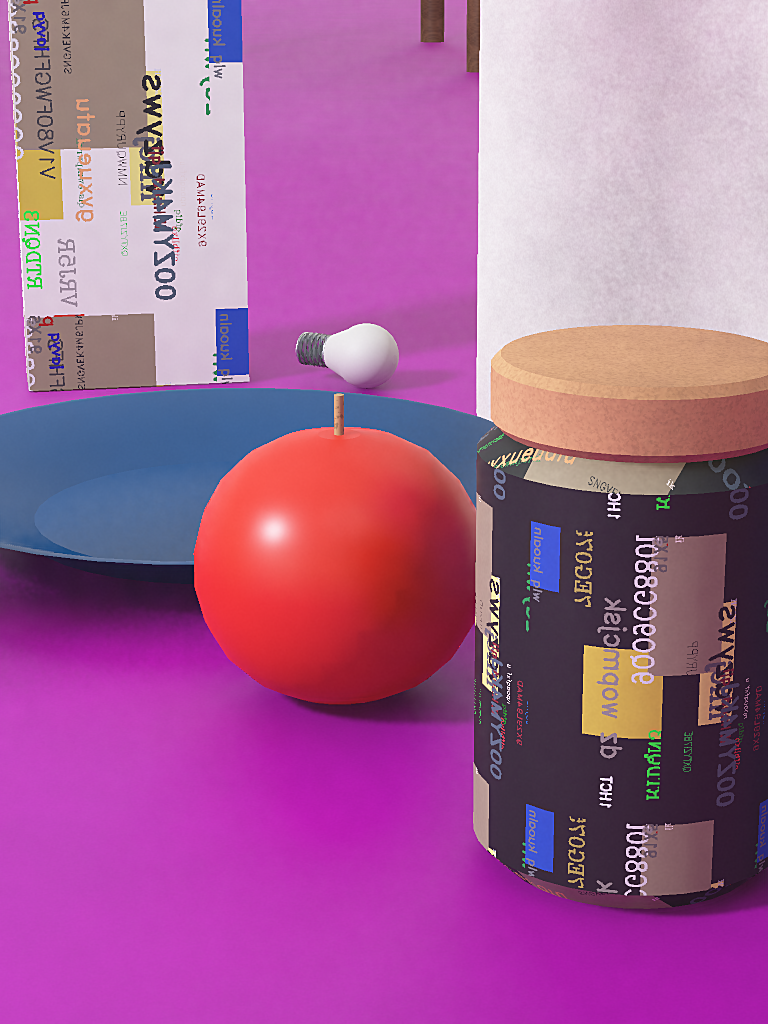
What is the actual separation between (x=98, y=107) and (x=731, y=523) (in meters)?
0.498

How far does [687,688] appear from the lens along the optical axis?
43.0cm

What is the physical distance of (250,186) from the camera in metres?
1.443

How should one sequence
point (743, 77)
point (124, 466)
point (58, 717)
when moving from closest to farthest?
point (58, 717), point (743, 77), point (124, 466)

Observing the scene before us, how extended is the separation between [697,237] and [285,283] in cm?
42.2

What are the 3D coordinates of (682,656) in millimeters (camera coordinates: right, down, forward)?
(58, 28, 428)

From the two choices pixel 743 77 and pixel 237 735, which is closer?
pixel 237 735

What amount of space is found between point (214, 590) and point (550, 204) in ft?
0.972

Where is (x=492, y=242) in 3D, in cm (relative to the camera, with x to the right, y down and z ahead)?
(4.1, -10.1, 81.9)

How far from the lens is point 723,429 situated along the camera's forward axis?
0.420 meters

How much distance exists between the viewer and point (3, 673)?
1.906ft

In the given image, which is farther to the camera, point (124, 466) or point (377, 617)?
point (124, 466)

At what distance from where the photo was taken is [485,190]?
2.681 feet

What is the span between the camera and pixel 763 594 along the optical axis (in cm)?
43.3

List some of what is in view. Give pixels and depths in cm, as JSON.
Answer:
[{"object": "bulb", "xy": [352, 354], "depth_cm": 87.8}]

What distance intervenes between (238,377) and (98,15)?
155 mm

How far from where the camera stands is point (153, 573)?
642mm

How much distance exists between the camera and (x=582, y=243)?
2.536 feet
